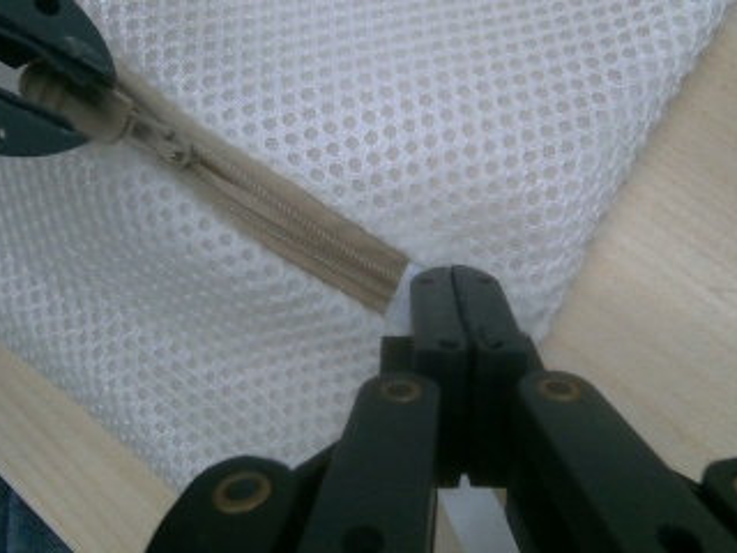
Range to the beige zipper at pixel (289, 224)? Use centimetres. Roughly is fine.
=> 12 cm
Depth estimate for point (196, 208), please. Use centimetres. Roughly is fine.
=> 12 cm
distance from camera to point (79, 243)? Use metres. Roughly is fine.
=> 0.13 m
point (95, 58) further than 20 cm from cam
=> No
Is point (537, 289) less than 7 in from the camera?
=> Yes
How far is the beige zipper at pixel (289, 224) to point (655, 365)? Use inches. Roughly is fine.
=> 3 in
